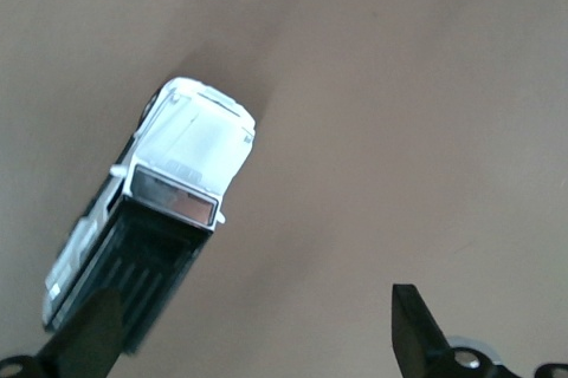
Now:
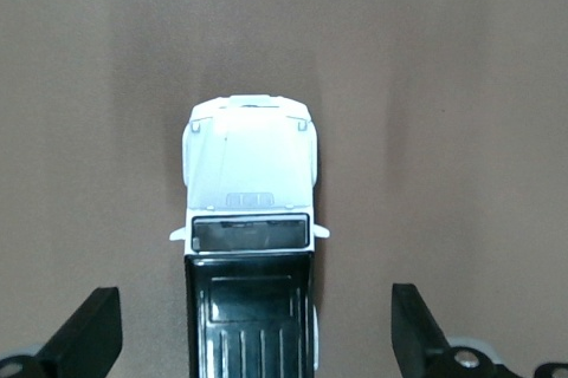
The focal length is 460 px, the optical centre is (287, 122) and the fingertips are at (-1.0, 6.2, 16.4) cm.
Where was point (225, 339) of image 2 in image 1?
[117, 263]
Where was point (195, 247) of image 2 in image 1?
[132, 189]
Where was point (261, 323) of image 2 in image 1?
[149, 263]
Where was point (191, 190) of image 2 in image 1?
[144, 142]
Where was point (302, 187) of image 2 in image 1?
[223, 181]
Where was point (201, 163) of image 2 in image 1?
[164, 128]
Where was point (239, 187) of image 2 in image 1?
[182, 159]
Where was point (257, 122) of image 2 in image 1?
[220, 119]
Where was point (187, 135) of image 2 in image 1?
[164, 99]
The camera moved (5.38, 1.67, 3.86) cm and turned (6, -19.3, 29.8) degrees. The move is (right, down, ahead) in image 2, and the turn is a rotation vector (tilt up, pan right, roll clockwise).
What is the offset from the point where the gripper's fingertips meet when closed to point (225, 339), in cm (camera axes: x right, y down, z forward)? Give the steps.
Match in image 1: (117, 263)
Lens distortion: small
With the camera's turn undone = (117, 263) rotated by (-6, 19.3, -29.8) degrees = (373, 338)
Shift in x = 373 - 225 = 148 px
Pixels from centre = 373 - 287 = 86 px
Depth = (focal length * move right - pixels from centre * move ahead) / shift = (460 * 5.38 - 86 * 3.86) / 148 = (2474.8 - 331.96) / 148 = 2142.84 / 148 = 14.5 cm
Right of the camera = (x - centre x) * depth / focal length = (225 - 287) * 14.5 / 460 = -2.0 cm
Down from the camera = (y - centre y) * depth / focal length = (339 - 122) * 14.5 / 460 = 6.8 cm
Offset = (right, down, depth) - fingertips = (-2.0, 6.8, 14.5) - (-1.0, 6.2, 16.4) = (-1.0, 0.6, -1.9) cm
Between the fingers? yes
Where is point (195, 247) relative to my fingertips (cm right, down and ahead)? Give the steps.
Match in image 1: (132, 189)
Lens distortion: small
With the camera's turn undone = (132, 189) rotated by (-6, 19.3, -29.8) degrees = (349, 263)
Shift in x = 349 - 195 = 154 px
Pixels from centre = 349 - 287 = 62 px
Depth = (focal length * move right - pixels from centre * move ahead) / shift = (460 * 5.38 - 62 * 3.86) / 154 = (2474.8 - 239.32) / 154 = 2235.48 / 154 = 14.5 cm
Right of the camera = (x - centre x) * depth / focal length = (195 - 287) * 14.5 / 460 = -2.9 cm
Down from the camera = (y - centre y) * depth / focal length = (247 - 122) * 14.5 / 460 = 3.9 cm
Offset = (right, down, depth) - fingertips = (-2.9, 3.9, 14.5) - (-1.0, 6.2, 16.4) = (-1.9, -2.3, -1.9) cm
Between the fingers? no
